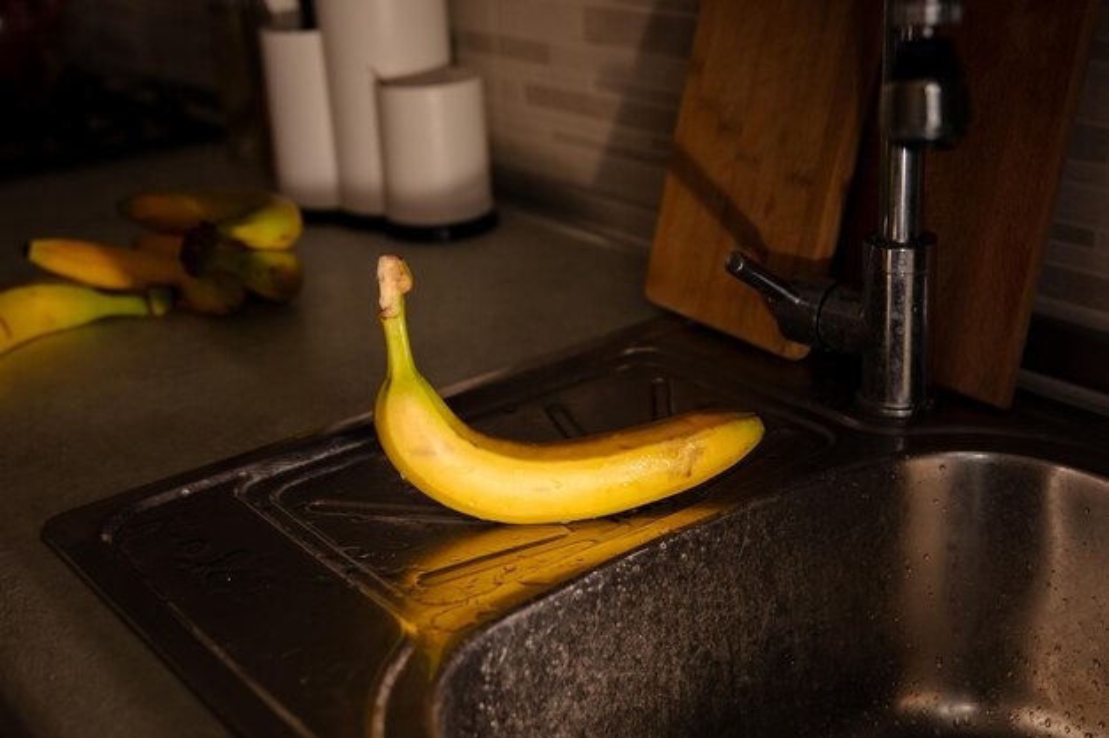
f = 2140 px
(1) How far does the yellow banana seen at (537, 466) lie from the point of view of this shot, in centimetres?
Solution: About 95 cm.
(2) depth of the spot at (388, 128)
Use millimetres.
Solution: About 1284 mm.
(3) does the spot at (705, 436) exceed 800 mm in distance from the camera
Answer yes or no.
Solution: Yes.
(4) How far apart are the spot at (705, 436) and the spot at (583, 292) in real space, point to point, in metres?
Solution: About 0.26 m.
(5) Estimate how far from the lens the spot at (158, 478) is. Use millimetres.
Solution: About 1017 mm.
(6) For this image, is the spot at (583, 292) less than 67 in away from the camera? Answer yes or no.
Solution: Yes.
